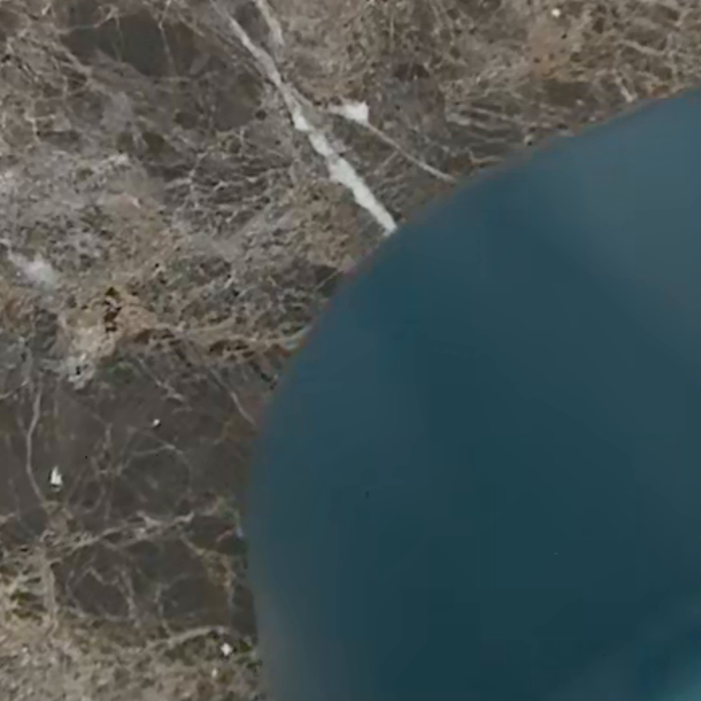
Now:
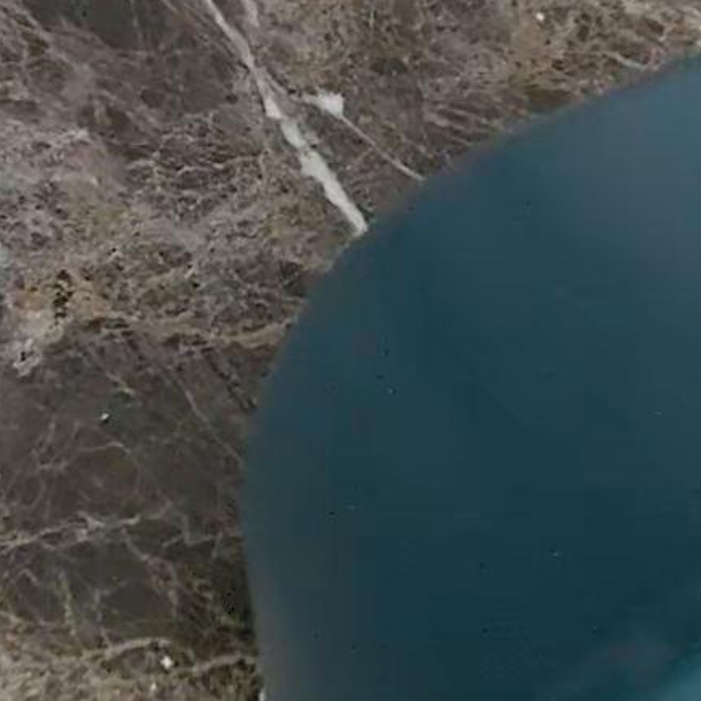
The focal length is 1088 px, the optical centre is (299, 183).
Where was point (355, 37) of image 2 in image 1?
[376, 47]
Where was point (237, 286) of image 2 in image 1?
[275, 291]
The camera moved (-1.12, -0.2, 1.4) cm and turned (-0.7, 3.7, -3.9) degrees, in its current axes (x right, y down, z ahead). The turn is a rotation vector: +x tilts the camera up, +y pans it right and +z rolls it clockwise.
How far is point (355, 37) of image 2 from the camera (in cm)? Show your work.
Same point in image 1: (376, 47)
Lens distortion: small, but non-square pixels can throw off triangulation
Depth ≈ 31.0 cm
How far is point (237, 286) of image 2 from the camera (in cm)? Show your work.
Same point in image 1: (275, 291)
Lens distortion: small
Without the rotation = (275, 291) rotated by (0.7, -3.7, 3.9) degrees = (198, 274)
Disparity in x = 198 − 237 = -39 px
Pixels from centre = 198 − 299 = -101 px
Depth = (focal length × move right − pixels from centre × move ahead) / disparity = (1088 × (-1.12) − (-101) × 1.4) / (-39) = (-1218.56 − (-141.4)) / (-39) = -1077.16 / (-39) = 27.6 cm
